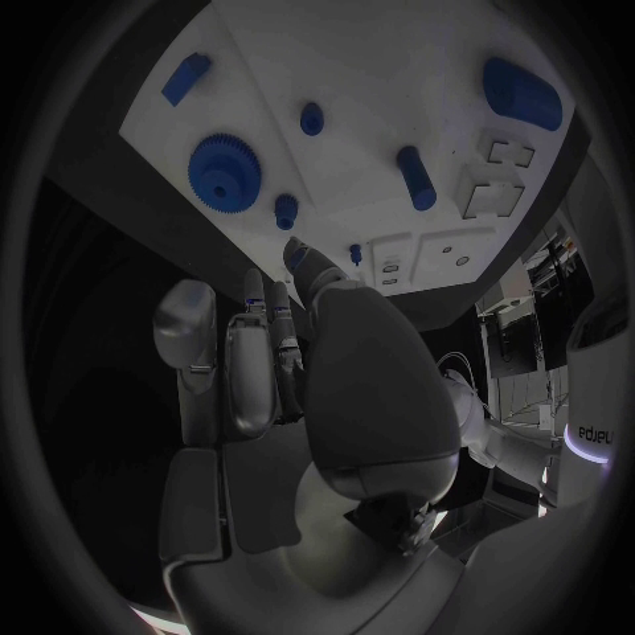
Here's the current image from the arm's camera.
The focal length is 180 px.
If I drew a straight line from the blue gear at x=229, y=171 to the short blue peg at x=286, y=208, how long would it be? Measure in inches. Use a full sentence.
The actual distance between the blue gear at x=229, y=171 and the short blue peg at x=286, y=208 is close to 2.2 inches.
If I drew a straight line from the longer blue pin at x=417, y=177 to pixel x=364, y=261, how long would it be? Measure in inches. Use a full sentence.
The actual distance between the longer blue pin at x=417, y=177 and pixel x=364, y=261 is close to 6.1 inches.
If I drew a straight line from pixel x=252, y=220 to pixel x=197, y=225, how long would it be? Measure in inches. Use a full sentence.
The actual distance between pixel x=252, y=220 and pixel x=197, y=225 is close to 2.8 inches.
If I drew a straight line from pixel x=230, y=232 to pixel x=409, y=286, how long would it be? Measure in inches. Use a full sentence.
The actual distance between pixel x=230, y=232 and pixel x=409, y=286 is close to 12.0 inches.
